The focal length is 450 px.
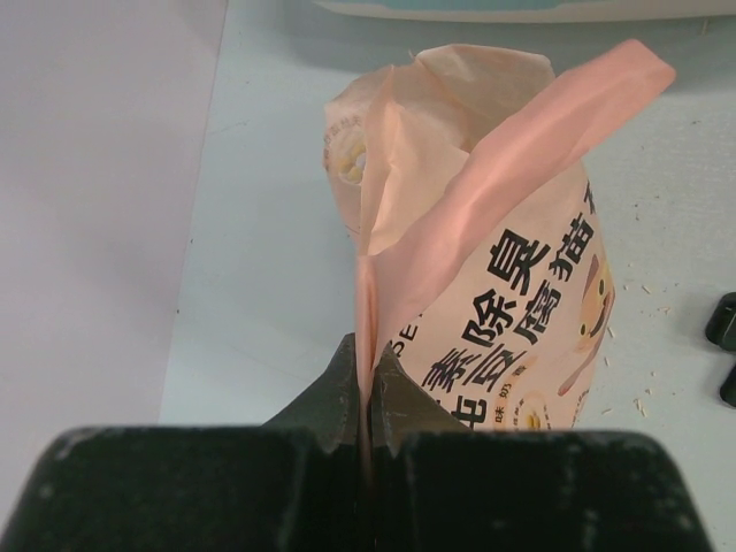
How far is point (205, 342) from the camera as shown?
1.787 feet

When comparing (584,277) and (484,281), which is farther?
(584,277)

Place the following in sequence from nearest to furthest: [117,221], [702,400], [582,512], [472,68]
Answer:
[582,512]
[472,68]
[702,400]
[117,221]

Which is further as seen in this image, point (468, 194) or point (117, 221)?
point (117, 221)

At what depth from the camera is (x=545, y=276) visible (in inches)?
7.91

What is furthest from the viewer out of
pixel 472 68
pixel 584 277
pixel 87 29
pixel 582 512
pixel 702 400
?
pixel 87 29

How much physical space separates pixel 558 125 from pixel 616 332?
28.4cm

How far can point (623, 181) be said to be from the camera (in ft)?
1.060

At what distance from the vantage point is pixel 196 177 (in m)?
0.547

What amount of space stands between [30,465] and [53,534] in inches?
22.63

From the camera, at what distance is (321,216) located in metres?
0.457

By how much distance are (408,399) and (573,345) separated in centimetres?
18.1

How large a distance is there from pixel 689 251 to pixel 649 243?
0.024m

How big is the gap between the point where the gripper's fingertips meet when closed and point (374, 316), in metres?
0.041

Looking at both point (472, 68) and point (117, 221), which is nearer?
point (472, 68)

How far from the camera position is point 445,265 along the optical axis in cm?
9.6

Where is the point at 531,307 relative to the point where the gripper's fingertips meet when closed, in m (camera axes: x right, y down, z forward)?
(0.074, -0.005, 0.054)

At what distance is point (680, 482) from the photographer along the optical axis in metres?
0.033

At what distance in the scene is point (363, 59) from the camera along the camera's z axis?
43.1 cm

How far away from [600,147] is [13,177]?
0.488 meters

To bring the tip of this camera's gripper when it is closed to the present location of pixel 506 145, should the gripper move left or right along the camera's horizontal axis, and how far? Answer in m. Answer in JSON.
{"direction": "right", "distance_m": 0.029}

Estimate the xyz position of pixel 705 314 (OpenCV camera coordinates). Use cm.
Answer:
(22.5, 2.3, 30.0)

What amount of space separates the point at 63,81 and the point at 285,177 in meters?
0.215

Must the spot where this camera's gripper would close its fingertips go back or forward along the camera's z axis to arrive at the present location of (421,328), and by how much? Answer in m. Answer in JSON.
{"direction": "forward", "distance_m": 0.023}

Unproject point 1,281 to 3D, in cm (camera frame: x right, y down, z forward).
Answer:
(-33.4, 0.1, 40.2)

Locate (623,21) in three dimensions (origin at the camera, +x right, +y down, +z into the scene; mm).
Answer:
(181, -186, 320)

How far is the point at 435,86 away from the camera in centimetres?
17.1
